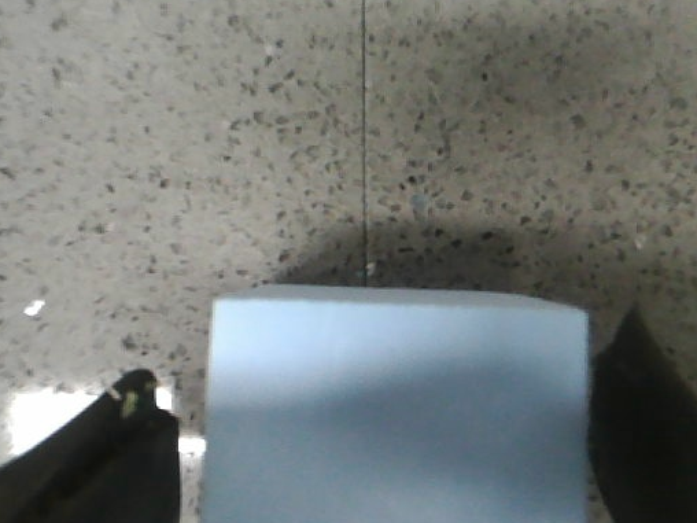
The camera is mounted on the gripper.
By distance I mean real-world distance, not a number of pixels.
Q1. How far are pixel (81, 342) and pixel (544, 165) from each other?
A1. 11.9 centimeters.

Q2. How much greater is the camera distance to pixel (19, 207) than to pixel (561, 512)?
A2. 6.2 centimeters.

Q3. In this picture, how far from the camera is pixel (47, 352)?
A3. 16.5 centimeters.

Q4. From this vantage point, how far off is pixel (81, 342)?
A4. 16.5 centimeters.

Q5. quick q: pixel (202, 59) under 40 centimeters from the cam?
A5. Yep.

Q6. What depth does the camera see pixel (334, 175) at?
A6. 16.4 centimeters.

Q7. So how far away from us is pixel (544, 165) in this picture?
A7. 16.3 centimeters.

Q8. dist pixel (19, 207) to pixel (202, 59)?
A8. 5.7 centimeters.

